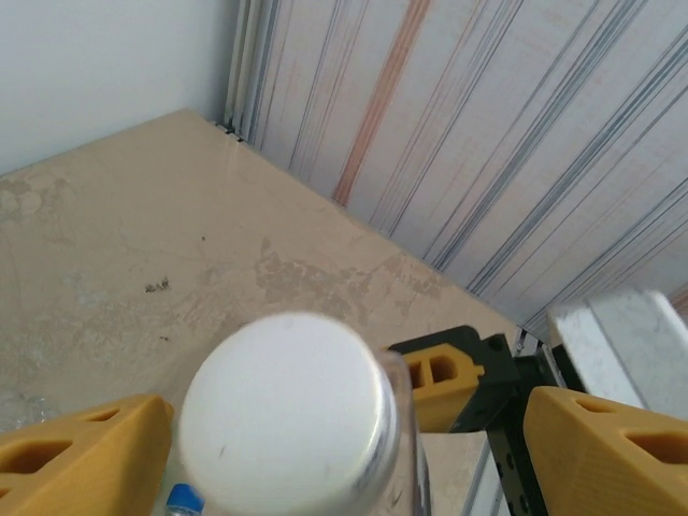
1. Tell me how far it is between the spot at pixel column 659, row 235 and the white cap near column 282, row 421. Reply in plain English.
Somewhere around 25.8 in.
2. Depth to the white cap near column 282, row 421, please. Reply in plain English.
The camera is 2.8 in from the white cap near column 282, row 421.
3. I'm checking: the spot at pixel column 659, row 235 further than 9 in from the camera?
Yes
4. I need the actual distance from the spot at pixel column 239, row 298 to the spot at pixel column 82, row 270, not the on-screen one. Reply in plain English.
I get 7.4 in.
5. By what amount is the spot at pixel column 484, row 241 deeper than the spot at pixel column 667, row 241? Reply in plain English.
It's 5.4 in deeper.
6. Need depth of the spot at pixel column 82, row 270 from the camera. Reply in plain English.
Roughly 19.5 in from the viewpoint.
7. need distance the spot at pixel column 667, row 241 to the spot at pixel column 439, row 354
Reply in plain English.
It's about 22.1 in.
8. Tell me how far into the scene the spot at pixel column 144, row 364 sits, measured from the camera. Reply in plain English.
17.5 in, roughly.
